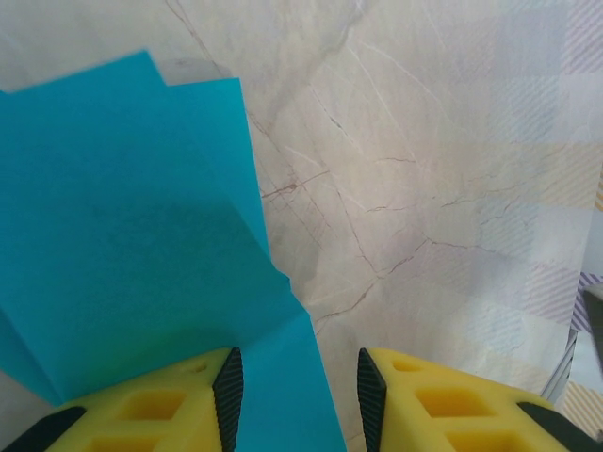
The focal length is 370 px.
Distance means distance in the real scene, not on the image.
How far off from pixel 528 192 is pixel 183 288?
0.809 feet

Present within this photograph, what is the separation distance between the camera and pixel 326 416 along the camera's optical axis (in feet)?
0.398

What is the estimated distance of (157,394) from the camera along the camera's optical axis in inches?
2.70

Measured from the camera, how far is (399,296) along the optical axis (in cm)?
15.0

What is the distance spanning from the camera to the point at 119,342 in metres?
0.070

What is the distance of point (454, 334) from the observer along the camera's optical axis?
0.199 meters

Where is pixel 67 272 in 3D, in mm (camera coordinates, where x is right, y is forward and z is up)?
(-39, 62, -8)

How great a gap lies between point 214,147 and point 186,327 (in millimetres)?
39

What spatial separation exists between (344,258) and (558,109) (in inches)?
9.33

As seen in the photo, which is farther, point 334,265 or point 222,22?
point 334,265

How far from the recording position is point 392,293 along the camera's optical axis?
14.5cm

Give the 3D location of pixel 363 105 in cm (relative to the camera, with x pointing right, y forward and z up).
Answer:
(2.0, 11.2, 3.7)

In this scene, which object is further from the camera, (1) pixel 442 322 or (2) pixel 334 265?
(1) pixel 442 322

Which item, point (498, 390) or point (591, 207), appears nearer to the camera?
point (498, 390)

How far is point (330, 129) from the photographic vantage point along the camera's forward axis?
0.343 feet

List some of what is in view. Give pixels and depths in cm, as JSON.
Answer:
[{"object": "paper", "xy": [123, 235], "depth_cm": 6.7}]

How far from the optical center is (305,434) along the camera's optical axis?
0.115 metres

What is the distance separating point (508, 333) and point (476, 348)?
66 millimetres
